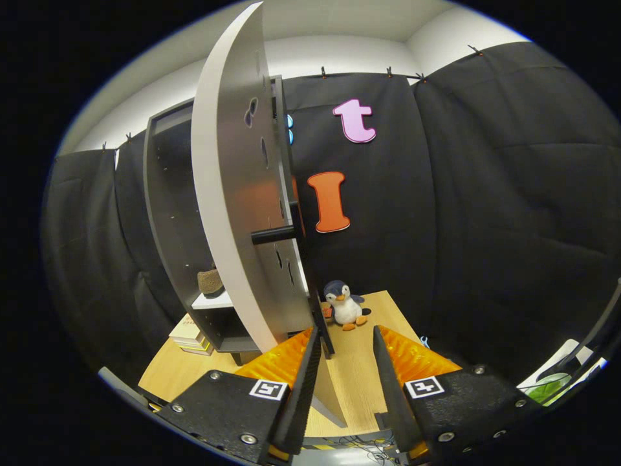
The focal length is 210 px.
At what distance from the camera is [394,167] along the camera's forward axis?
2.734ft

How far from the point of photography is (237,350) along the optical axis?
515mm

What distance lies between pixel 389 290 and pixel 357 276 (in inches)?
7.40

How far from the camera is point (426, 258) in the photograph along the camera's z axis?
2.963 feet

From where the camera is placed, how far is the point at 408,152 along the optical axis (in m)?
0.801

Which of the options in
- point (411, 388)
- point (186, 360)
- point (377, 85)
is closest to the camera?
point (411, 388)

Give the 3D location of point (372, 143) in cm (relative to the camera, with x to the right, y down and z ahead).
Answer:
(25.3, -45.4, 82.2)

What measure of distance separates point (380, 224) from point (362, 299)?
0.389 meters

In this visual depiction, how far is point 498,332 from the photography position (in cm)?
54.3

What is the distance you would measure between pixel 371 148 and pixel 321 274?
28.58 inches

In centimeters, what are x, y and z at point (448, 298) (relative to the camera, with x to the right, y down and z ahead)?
(68.7, 37.8, 85.8)

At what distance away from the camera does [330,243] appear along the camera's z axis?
0.985m

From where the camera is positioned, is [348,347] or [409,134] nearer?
[348,347]

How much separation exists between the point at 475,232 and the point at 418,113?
2.221 feet

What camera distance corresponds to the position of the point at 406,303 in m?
0.984

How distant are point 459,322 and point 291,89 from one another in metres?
1.558

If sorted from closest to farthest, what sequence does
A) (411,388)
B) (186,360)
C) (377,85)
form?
(411,388)
(186,360)
(377,85)

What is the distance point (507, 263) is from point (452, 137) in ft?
2.082

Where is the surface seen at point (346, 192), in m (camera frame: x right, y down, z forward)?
(0.154, -0.206, 0.911)

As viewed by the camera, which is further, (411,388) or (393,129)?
(393,129)

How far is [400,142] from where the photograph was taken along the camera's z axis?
0.796 meters

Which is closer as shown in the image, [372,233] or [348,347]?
[348,347]

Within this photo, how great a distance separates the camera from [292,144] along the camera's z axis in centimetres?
84.9
